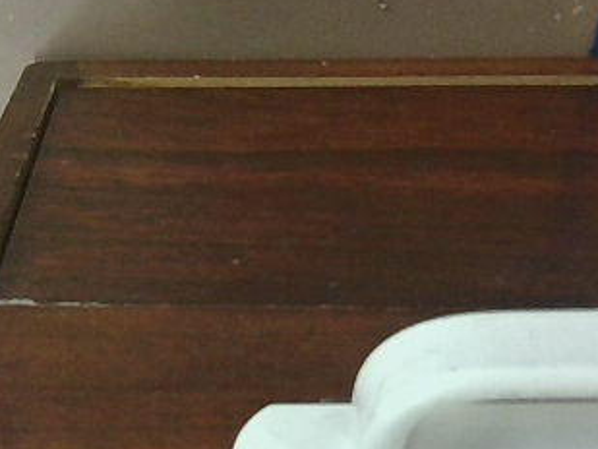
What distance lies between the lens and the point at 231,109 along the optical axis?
0.876ft

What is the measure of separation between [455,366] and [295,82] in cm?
15.6

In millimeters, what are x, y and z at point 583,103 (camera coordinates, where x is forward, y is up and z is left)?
(273, 35, -82)

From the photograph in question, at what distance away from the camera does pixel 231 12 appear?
0.283 meters

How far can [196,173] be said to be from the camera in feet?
0.791

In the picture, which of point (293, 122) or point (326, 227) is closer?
point (326, 227)

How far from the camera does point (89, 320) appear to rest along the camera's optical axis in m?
0.195

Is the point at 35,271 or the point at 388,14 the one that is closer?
the point at 35,271

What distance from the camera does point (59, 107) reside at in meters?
0.267

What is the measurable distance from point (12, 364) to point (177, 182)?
0.238 feet

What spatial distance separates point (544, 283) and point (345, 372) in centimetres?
5.4

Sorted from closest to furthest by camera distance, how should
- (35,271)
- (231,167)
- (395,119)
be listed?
(35,271)
(231,167)
(395,119)

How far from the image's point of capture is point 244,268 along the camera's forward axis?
0.691 ft

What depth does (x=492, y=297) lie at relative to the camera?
0.205 metres

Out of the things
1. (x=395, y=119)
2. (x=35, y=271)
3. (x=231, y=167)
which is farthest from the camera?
(x=395, y=119)

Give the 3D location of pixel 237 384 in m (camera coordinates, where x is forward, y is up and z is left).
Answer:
(0.181, -0.032, 0.013)

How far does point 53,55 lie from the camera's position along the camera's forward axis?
0.949 ft

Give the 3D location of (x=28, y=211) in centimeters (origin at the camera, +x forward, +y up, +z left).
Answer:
(22.5, 0.3, 6.9)

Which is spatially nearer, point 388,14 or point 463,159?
point 463,159

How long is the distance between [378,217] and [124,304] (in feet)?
0.221

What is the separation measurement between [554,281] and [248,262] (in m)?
0.069

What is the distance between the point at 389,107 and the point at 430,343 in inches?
5.31

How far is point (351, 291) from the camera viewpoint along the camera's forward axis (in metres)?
0.205
